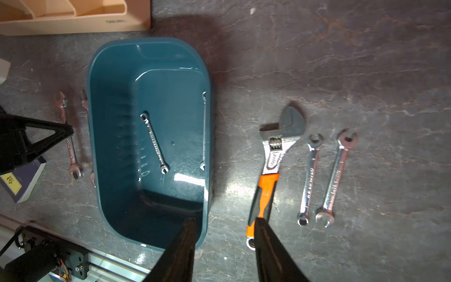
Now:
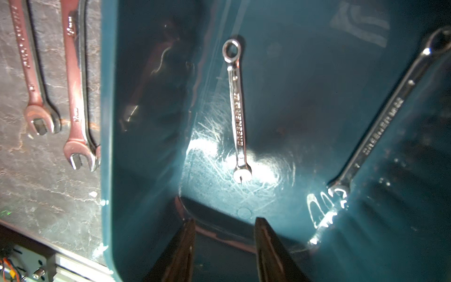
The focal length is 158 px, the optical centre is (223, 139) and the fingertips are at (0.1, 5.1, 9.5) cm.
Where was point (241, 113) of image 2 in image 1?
[154, 139]
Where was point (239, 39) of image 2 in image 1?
[146, 112]
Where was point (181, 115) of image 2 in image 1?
[131, 147]
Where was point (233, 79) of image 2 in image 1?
[147, 127]
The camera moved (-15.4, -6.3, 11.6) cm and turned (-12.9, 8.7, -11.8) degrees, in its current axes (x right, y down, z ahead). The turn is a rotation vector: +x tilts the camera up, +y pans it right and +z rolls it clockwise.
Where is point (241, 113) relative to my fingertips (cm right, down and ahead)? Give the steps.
In image 1: (154, 139)
Lens distortion: small
With the camera's turn undone = (154, 139) rotated by (12.9, -8.7, 11.8) degrees = (125, 83)
Shift in x = 125 - 241 = -116 px
Pixels from centre = 125 - 223 = -98 px
Depth = (focal length × move right - pixels from centre × move ahead) / shift = (158 × (-15.4) - (-98) × 11.6) / (-116) = (-2433.2 - (-1136.8)) / (-116) = -1296.4 / (-116) = 11.2 cm
Right of the camera = (x - centre x) × depth / focal length = (241 - 223) × 11.2 / 158 = 1.3 cm
Down from the camera = (y - centre y) × depth / focal length = (113 - 139) × 11.2 / 158 = -1.8 cm
Offset = (right, down, depth) - fingertips = (1.3, -1.8, 11.2) - (0.1, 5.1, 9.5) = (1.2, -6.9, 1.7) cm
Is that point where the fingertips would close? no
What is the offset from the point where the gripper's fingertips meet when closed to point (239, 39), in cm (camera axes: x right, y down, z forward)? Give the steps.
In image 1: (146, 112)
Lens distortion: small
With the camera's turn undone = (146, 112) rotated by (12.9, -8.7, 11.8) degrees = (118, 47)
Shift in x = 118 - 239 = -121 px
Pixels from centre = 118 - 223 = -105 px
Depth = (focal length × move right - pixels from centre × move ahead) / shift = (158 × (-15.4) - (-105) × 11.6) / (-121) = (-2433.2 - (-1218)) / (-121) = -1215.2 / (-121) = 10.0 cm
Right of the camera ≈ 1.1 cm
Down from the camera ≈ -5.9 cm
Offset = (right, down, depth) - fingertips = (1.1, -5.9, 10.0) - (0.1, 5.1, 9.5) = (1.0, -11.0, 0.5) cm
Is that point where the fingertips would close? no
